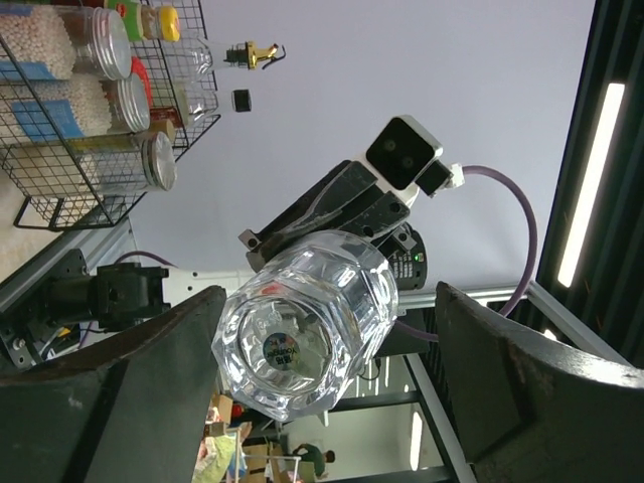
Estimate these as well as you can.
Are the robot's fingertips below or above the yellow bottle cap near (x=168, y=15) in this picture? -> below
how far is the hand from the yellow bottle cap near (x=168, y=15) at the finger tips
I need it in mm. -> 386
